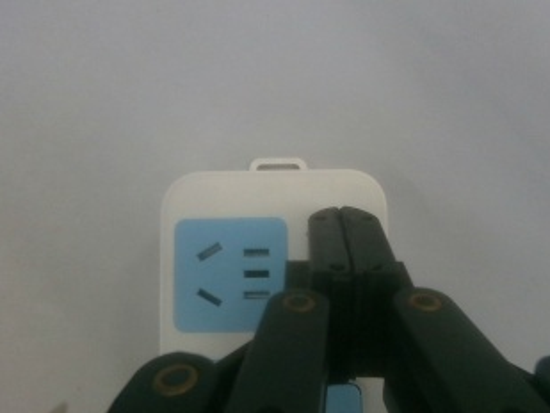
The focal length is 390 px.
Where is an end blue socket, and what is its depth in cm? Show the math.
Position in the image: (232, 273)
Opposite edges: (230, 218), (230, 332)
Size in pixels = 332 - 218 = 114 px
Physical size: about 3.5 cm
Depth = focal length * physical size / size in pixels = 390 * 3.5 / 114 = 12.0 cm
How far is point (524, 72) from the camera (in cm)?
15.6
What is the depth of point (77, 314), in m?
0.144
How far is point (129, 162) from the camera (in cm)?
14.9
